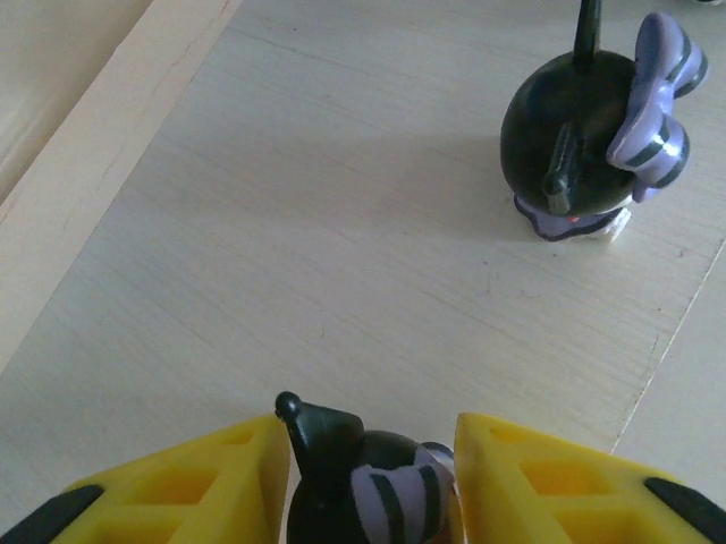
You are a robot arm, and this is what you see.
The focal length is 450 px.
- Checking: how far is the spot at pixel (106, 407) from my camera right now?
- 161 mm.
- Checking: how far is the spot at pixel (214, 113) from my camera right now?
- 181 mm.
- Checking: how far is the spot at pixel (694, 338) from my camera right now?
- 163 mm.
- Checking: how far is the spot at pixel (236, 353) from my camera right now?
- 149 mm.
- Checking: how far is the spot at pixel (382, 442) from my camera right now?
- 86 mm.
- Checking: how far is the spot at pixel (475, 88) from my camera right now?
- 146 mm.
